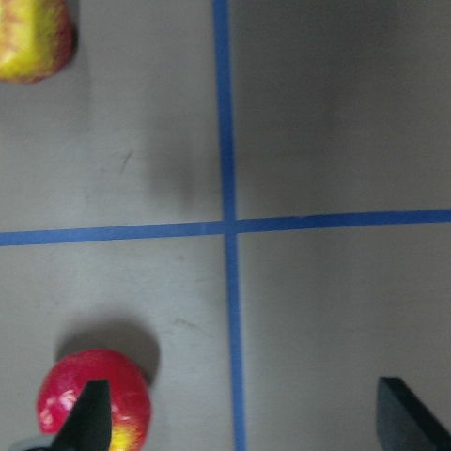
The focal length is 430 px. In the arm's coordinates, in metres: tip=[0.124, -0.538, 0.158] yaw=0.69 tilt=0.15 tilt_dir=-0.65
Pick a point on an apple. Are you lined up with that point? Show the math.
Apple: at (14, 41)
Where the gripper would land: (220, 249)
Gap right in the picture ≈ -0.113 m
Gap up in the picture ≈ 0.136 m
Picture right, in the arm's axes = (cos(yaw), sin(yaw)) = (cos(0.69), sin(0.69)) = (0.771, 0.637)
Picture up, in the arm's axes = (-sin(yaw), cos(yaw)) = (-0.637, 0.771)
Move = gap right × picture right + gap up × picture up = -0.113 × (0.771, 0.637) + 0.136 × (-0.637, 0.771) = (-0.174, 0.033) m
Goal = tip + move = (0.124, -0.538) + (-0.174, 0.033) = (-0.050, -0.505) m
Length of the move = √((-0.174)² + 0.033²) = 0.177 m
Lined up (within 0.02 m)? 0.177 ≥ 0.02, so no
